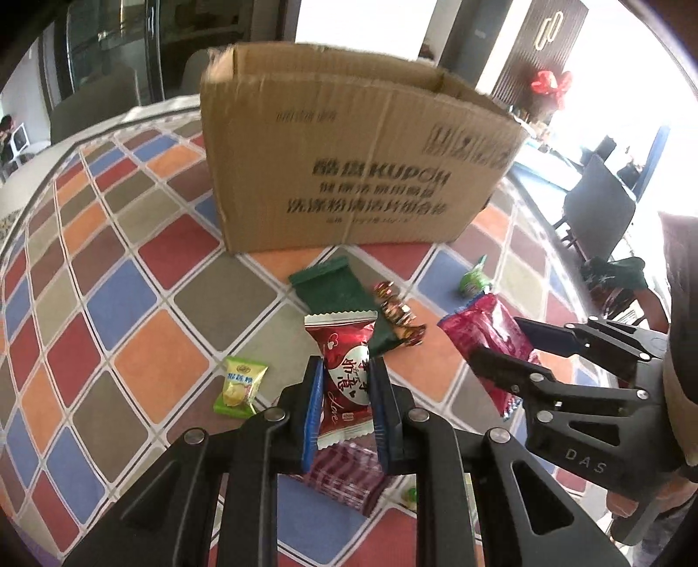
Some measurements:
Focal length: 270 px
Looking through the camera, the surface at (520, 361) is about 11.6 cm away.
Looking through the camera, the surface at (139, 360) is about 15.6 cm away.
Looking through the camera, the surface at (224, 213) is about 16.8 cm away.
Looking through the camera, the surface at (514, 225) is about 32.1 cm away.
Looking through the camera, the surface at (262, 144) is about 12.8 cm away.
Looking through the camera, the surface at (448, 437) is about 6.3 cm away.
